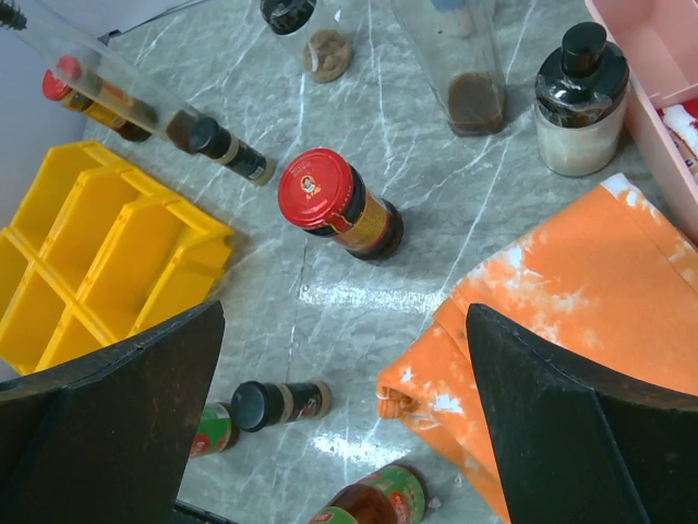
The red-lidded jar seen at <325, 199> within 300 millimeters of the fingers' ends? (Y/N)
Y
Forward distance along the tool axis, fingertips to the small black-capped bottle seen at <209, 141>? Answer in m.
0.30 meters
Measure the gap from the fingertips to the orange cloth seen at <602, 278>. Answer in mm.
251 millimeters
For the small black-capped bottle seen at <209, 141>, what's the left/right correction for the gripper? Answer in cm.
Left: 15 centimeters
